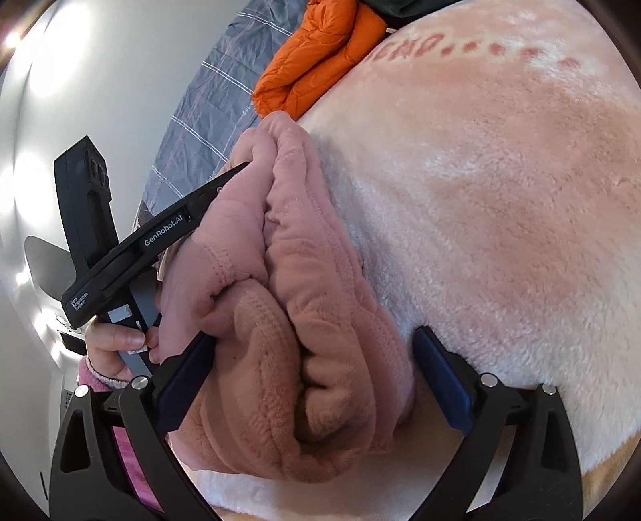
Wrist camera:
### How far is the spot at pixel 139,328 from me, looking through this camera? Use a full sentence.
The estimated depth of the spot at pixel 139,328 from the camera is 14.7 cm.

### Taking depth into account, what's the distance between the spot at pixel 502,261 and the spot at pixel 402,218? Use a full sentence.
From the spot at pixel 502,261 to the spot at pixel 402,218 it is 5.7 cm.

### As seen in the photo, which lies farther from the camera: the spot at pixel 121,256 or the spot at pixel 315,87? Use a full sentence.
Between the spot at pixel 121,256 and the spot at pixel 315,87, the more distant from the lens is the spot at pixel 315,87.

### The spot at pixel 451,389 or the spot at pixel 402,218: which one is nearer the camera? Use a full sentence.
Weighing the spot at pixel 451,389 against the spot at pixel 402,218 for camera distance, the nearer is the spot at pixel 451,389.

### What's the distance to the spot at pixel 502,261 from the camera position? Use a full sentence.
By my estimate, the spot at pixel 502,261 is 7.4 cm from the camera.

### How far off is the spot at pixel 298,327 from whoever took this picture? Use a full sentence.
Measured from the camera, the spot at pixel 298,327 is 8.6 cm away.

